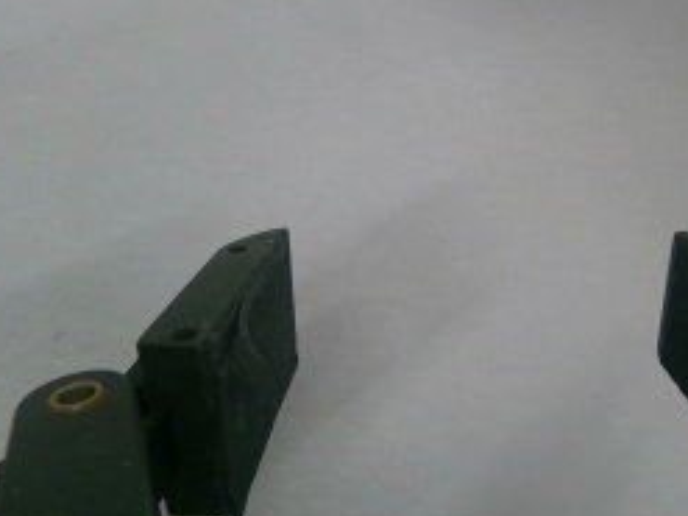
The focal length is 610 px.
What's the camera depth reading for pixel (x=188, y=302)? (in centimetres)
7.8 cm from the camera.

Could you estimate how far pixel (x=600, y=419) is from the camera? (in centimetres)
It's about 14.6 cm away.

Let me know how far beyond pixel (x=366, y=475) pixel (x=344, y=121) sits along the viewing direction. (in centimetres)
It's 3.4 cm deeper.

